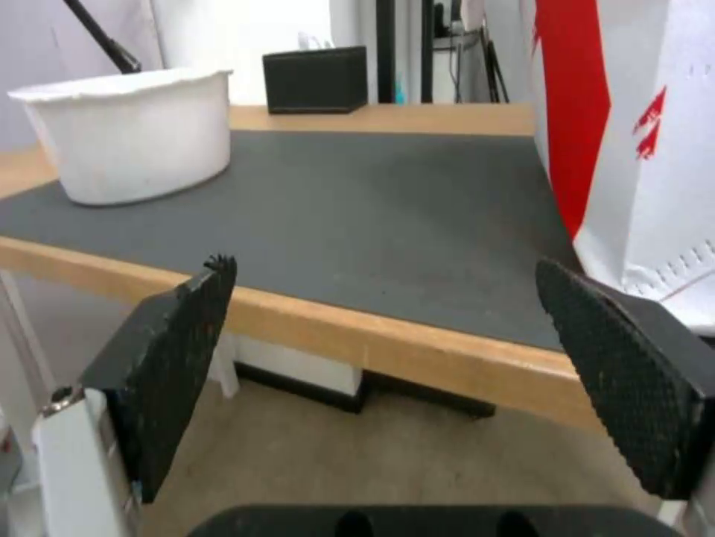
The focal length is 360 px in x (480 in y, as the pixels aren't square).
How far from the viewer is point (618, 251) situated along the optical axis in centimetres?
19.8

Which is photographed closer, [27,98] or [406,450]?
[27,98]

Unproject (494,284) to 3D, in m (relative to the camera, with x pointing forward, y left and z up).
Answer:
(0.255, -0.096, -0.010)

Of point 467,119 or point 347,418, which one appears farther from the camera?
point 347,418

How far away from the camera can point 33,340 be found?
3.175 feet

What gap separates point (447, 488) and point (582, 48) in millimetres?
992

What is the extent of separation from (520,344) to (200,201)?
1.193 ft

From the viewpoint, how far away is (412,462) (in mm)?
1076

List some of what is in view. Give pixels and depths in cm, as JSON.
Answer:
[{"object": "bag", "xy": [633, 135], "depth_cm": 18.1}, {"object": "bowl", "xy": [129, 130], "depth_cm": 37.1}]

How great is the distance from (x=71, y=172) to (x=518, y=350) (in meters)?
0.470

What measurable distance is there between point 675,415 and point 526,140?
0.495 meters

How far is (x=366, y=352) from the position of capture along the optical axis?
0.244 meters

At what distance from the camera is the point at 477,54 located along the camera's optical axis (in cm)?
264.2

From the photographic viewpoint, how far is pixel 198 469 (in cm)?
112.7

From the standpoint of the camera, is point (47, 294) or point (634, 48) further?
point (47, 294)

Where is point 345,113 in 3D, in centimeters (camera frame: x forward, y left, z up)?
(78.2, 2.6, 24.4)

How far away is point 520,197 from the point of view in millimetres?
362

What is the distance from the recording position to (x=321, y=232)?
33.9 cm
